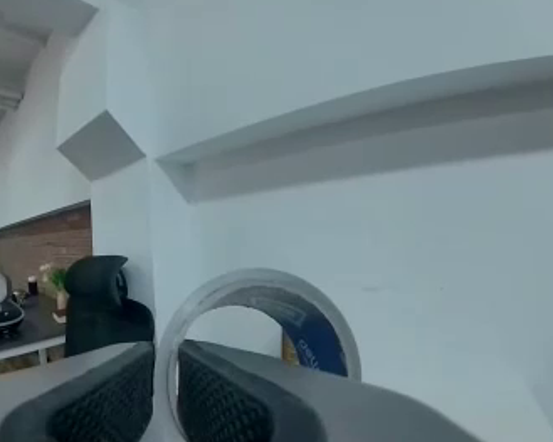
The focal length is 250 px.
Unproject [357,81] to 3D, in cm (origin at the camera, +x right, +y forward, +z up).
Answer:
(18.7, 53.2, 28.8)

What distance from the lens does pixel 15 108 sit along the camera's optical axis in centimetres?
152.2

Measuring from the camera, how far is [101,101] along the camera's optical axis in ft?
1.940

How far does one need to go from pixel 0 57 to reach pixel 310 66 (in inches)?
113.11

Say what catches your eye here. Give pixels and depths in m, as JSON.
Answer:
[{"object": "tape", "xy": [261, 333], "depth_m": 0.777}]

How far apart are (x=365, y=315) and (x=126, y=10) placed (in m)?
1.287

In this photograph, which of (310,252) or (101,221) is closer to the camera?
(310,252)

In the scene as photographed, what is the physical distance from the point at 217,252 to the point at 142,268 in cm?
25.8

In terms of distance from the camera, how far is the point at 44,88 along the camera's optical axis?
1.245 meters

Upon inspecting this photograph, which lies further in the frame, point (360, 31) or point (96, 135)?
point (96, 135)

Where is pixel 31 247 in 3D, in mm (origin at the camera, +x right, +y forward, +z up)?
(-2105, 1519, -269)

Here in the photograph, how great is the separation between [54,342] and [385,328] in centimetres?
131.4

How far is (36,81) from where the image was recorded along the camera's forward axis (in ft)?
4.366

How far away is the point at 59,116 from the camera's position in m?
0.709

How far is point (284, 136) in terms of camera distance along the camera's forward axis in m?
0.750

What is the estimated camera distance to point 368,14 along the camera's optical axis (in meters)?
0.511

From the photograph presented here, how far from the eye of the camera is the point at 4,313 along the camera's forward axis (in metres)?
0.694
